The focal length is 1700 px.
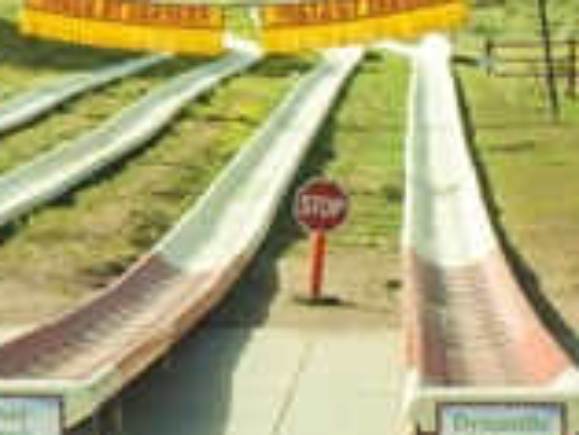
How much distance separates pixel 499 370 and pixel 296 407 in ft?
6.01

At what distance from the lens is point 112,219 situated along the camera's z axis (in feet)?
80.8

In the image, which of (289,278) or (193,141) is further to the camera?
(193,141)

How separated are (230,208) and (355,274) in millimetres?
4588

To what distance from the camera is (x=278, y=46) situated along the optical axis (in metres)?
33.5

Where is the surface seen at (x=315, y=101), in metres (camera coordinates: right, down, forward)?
(0.54, -2.67, 39.87)

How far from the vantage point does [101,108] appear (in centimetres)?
3710

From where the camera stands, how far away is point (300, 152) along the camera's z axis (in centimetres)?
3096

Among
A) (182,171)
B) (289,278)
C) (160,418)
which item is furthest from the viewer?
(182,171)

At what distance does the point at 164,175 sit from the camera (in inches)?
1144

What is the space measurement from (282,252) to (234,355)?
246 inches

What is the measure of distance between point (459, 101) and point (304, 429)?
26453 mm

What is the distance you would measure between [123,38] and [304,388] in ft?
65.4

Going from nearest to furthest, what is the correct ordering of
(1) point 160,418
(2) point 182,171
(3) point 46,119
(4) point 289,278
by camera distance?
(1) point 160,418 → (4) point 289,278 → (2) point 182,171 → (3) point 46,119

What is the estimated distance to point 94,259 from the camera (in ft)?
71.7

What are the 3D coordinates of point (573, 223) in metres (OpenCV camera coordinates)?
(3.84, 0.05, 25.09)

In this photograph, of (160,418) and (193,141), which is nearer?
(160,418)

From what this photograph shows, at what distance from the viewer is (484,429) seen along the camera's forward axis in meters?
12.4

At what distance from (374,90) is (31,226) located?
20.9 metres

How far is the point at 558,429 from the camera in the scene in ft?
40.4

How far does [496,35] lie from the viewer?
56598 mm

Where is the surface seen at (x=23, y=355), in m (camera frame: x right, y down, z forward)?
(-2.25, 1.20, 14.54)

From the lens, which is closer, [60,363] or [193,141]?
[60,363]
